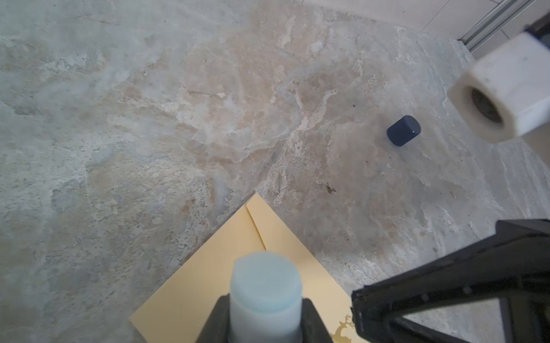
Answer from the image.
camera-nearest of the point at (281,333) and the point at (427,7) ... The point at (281,333)
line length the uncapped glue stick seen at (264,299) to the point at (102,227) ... 126 millimetres
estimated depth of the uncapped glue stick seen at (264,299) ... 67 millimetres
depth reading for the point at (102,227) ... 140 millimetres
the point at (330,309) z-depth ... 178 millimetres
